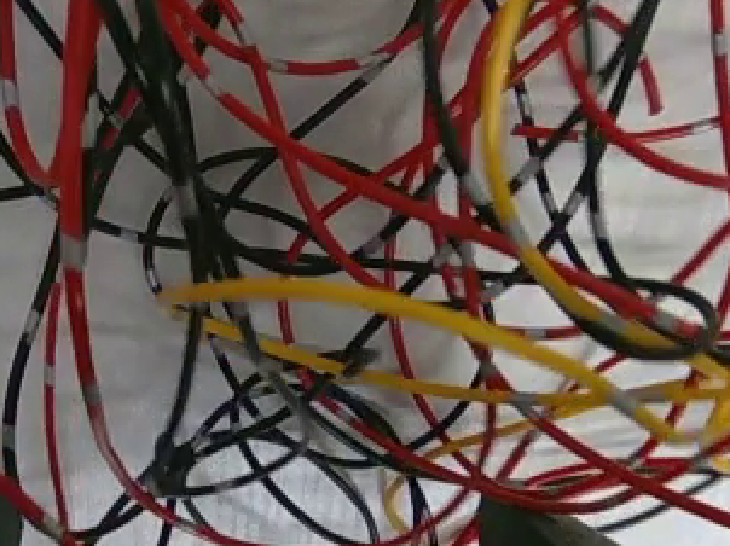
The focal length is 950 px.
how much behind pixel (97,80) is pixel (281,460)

1.2 inches

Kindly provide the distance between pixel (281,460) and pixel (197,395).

0.8 inches

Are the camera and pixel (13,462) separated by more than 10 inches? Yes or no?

no

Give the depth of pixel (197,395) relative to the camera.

5.6 inches

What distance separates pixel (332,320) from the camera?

5.6 inches

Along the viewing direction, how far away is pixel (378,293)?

5.3 inches

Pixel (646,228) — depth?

5.9 inches

